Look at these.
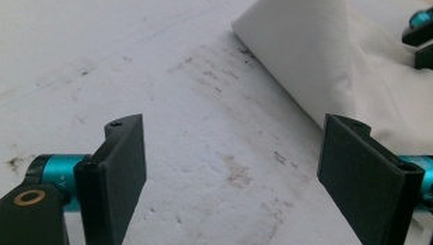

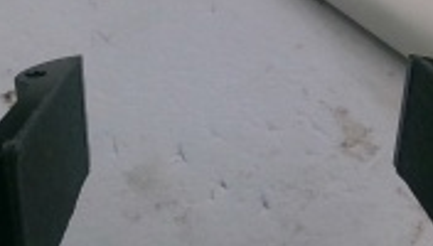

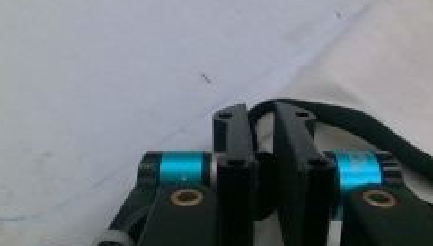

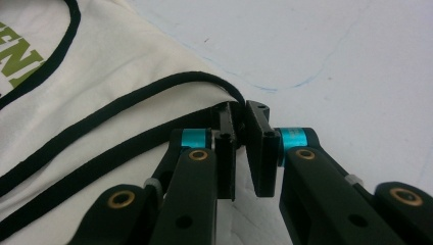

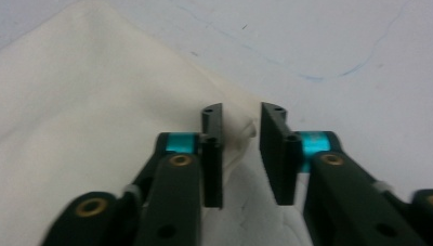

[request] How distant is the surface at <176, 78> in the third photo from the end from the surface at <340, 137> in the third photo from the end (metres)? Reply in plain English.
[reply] Straight-line distance, the surface at <340, 137> in the third photo from the end to the surface at <176, 78> in the third photo from the end: 0.062 meters.
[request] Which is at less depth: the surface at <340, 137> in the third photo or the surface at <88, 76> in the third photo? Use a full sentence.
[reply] The surface at <340, 137> in the third photo and the surface at <88, 76> in the third photo differ in depth, and the closer of them is the surface at <340, 137> in the third photo.
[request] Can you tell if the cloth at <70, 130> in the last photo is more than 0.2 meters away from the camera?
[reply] No
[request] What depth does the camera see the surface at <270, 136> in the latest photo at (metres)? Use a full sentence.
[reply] The estimated depth of the surface at <270, 136> in the latest photo from the camera is 0.087 meters.
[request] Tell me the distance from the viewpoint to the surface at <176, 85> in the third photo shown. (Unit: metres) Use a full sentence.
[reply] The surface at <176, 85> in the third photo shown appears at a camera distance of 0.142 meters.
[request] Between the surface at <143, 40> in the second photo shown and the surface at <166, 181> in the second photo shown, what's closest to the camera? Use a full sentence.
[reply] Depth-wise, of the surface at <143, 40> in the second photo shown and the surface at <166, 181> in the second photo shown, the nearer is the surface at <166, 181> in the second photo shown.
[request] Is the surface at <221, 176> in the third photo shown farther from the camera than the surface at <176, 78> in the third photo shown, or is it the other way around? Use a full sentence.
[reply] Given the surface at <221, 176> in the third photo shown and the surface at <176, 78> in the third photo shown, the farther one from the lens is the surface at <176, 78> in the third photo shown.
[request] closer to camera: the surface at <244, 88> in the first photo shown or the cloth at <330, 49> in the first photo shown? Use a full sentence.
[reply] Depth-wise, of the surface at <244, 88> in the first photo shown and the cloth at <330, 49> in the first photo shown, the nearer is the cloth at <330, 49> in the first photo shown.
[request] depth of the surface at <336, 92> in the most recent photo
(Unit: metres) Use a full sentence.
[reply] Seen from the camera, the surface at <336, 92> in the most recent photo lies at a depth of 0.133 meters.
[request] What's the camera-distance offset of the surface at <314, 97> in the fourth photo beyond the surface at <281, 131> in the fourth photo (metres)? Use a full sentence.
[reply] The depth gap between the surface at <281, 131> in the fourth photo and the farther surface at <314, 97> in the fourth photo is 0.048 meters.
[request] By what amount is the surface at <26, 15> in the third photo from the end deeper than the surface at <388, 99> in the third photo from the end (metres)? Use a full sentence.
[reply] Compared with the surface at <388, 99> in the third photo from the end, the surface at <26, 15> in the third photo from the end is farther from the lens by 0.022 meters.
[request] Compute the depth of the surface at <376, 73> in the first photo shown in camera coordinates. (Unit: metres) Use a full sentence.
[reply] The camera's distance to the surface at <376, 73> in the first photo shown comes out to 0.240 meters.
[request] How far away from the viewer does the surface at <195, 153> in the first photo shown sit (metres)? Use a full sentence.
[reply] The distance from the camera to the surface at <195, 153> in the first photo shown is 0.175 meters.
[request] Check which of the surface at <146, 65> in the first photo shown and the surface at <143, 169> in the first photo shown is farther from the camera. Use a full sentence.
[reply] Seen from the camera, of the surface at <146, 65> in the first photo shown and the surface at <143, 169> in the first photo shown the further one is the surface at <146, 65> in the first photo shown.
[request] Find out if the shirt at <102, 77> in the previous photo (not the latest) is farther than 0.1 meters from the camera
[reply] Yes
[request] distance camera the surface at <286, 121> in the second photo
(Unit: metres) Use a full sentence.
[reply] Looking through the camera, the surface at <286, 121> in the second photo is about 0.185 meters away.
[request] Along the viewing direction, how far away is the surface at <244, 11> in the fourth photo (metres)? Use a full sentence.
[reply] The image puts the surface at <244, 11> in the fourth photo at a depth of 0.172 meters.
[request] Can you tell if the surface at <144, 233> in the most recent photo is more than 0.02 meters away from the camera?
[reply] Yes
